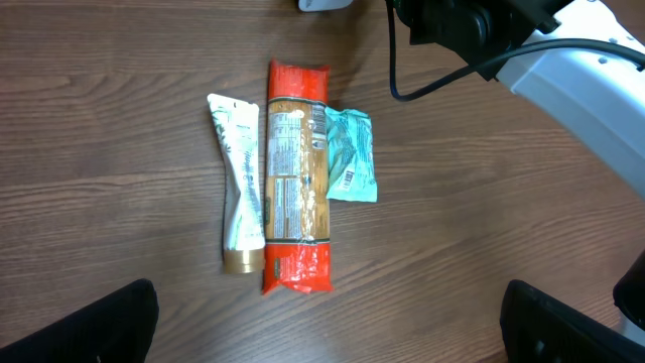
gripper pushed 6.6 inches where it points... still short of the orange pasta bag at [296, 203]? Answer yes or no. yes
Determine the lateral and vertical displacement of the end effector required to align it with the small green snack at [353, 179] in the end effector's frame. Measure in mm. 39 millimeters right and 118 millimeters down
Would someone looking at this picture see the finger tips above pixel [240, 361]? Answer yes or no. yes
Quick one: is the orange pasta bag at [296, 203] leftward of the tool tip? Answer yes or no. yes
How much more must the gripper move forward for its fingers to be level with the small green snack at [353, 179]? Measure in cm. 32.4 centimeters
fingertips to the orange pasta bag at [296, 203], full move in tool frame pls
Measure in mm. 33 millimeters left, 129 millimeters down and 282 millimeters forward
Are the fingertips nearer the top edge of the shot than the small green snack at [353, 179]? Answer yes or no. no
